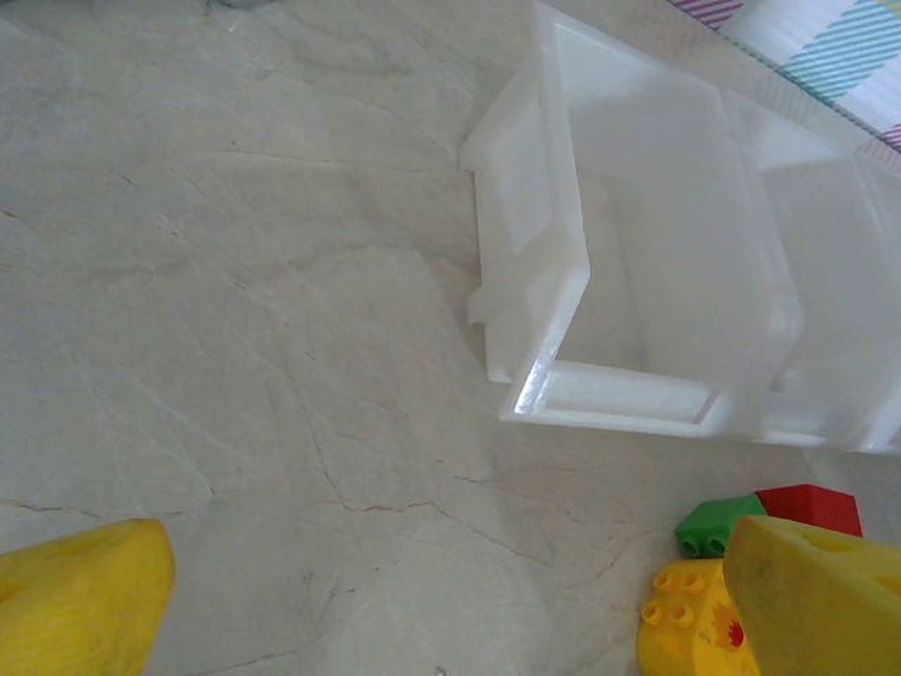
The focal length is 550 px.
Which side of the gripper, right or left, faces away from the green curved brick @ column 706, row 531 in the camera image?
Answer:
Left
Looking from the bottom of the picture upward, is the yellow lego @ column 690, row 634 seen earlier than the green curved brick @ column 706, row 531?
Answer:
Yes
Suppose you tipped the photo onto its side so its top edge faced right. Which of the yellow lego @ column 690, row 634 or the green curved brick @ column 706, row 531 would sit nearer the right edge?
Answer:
The green curved brick
